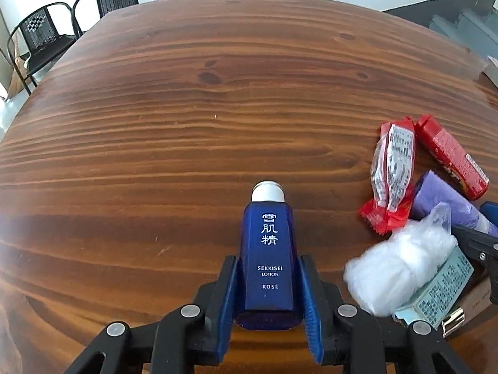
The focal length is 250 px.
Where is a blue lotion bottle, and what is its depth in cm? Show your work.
Pixel: (269, 252)
Edge pixels: (238, 255), (297, 255)
Size in pixels = 297 - 238 = 59 px
True size: about 2.6 cm
Depth = focal length * true size / size in pixels = 250 * 2.6 / 59 = 11.0 cm
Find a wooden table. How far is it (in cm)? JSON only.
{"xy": [148, 130], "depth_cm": 19.5}
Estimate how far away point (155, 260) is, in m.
0.145
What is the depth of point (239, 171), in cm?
17.9
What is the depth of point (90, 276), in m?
0.135
